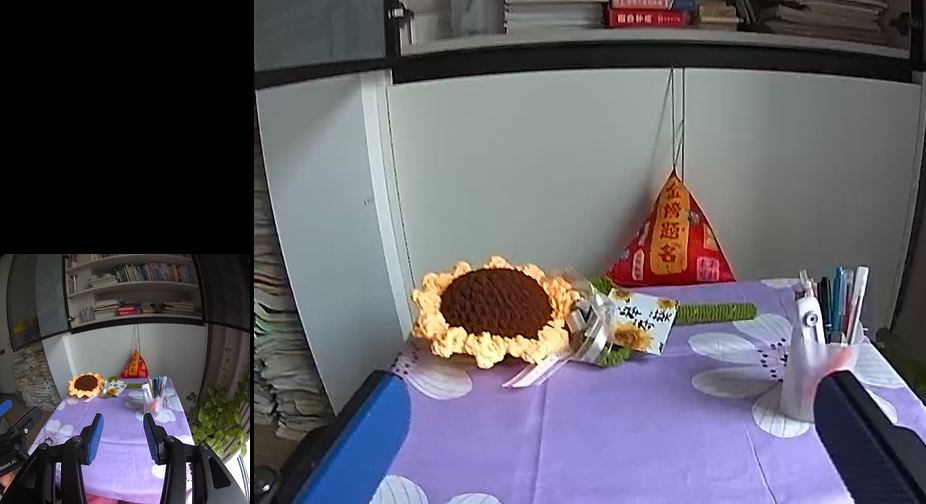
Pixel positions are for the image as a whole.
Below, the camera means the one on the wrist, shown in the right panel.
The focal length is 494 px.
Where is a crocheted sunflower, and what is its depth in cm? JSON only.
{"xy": [496, 310], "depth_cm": 53.4}
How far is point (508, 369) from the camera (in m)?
0.54
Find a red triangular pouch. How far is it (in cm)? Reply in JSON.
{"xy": [669, 233], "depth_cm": 78.2}
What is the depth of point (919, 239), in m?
1.01
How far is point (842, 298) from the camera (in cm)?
44.9
